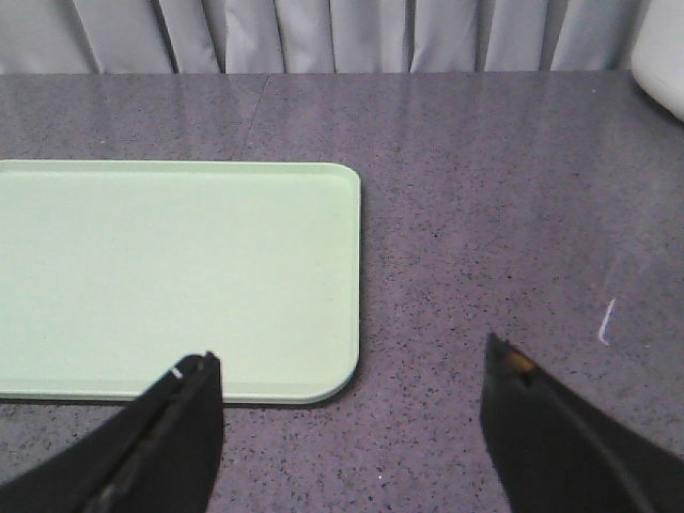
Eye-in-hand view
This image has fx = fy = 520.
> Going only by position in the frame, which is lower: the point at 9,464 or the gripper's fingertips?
The point at 9,464.
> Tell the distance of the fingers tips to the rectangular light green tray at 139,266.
Roughly 32.9cm.
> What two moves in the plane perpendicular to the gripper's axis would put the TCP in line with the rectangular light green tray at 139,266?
Left by 15.8cm, down by 8.8cm.
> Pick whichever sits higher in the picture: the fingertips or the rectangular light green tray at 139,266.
The rectangular light green tray at 139,266.
